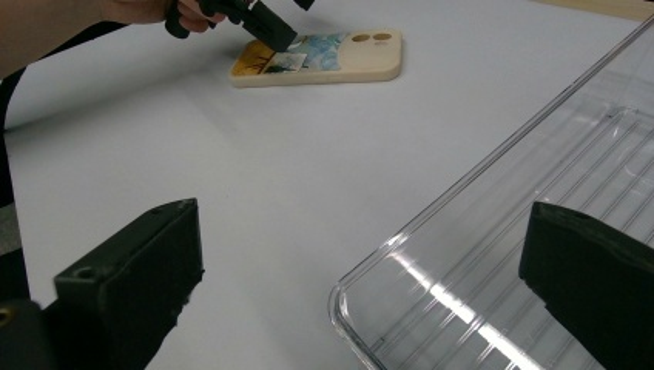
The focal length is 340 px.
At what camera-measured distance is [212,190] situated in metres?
0.250

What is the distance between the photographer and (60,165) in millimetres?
304

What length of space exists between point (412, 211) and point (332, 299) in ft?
0.241

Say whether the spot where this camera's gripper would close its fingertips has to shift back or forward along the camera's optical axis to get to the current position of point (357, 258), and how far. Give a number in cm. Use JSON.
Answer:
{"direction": "forward", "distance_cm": 8.3}

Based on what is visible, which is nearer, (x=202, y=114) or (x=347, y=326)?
(x=347, y=326)

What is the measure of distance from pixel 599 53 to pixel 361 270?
0.887 ft

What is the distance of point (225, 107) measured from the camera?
12.46 inches

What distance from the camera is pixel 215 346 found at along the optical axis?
0.177 m

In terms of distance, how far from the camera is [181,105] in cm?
33.2

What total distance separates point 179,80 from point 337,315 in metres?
0.310

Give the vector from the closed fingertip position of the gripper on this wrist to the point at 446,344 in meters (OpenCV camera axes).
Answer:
(0.048, 0.069, 0.045)

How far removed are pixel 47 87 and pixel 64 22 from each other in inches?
6.33

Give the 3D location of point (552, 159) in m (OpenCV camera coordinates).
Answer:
(0.146, -0.016, 0.214)

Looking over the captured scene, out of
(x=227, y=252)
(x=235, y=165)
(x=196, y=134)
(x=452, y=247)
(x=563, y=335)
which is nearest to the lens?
(x=563, y=335)

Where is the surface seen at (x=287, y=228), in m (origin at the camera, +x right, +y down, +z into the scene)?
(-0.025, 0.029, 0.216)

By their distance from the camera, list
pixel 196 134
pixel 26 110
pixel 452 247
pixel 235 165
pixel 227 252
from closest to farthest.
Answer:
pixel 452 247 → pixel 227 252 → pixel 235 165 → pixel 196 134 → pixel 26 110

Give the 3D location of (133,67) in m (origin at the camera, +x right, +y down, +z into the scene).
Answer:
(-0.235, -0.143, 0.406)

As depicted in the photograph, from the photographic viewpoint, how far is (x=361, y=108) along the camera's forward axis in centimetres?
27.9

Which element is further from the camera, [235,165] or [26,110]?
[26,110]

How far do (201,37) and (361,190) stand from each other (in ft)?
1.087

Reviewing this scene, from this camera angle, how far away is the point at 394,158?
0.782 feet

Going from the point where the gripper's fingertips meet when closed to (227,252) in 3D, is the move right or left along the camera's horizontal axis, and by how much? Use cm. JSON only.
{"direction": "left", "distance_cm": 7.2}

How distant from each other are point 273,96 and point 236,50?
0.117 metres

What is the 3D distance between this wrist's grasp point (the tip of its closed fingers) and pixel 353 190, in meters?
0.115

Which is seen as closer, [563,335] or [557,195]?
[563,335]

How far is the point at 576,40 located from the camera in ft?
0.944

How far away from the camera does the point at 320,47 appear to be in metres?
0.336
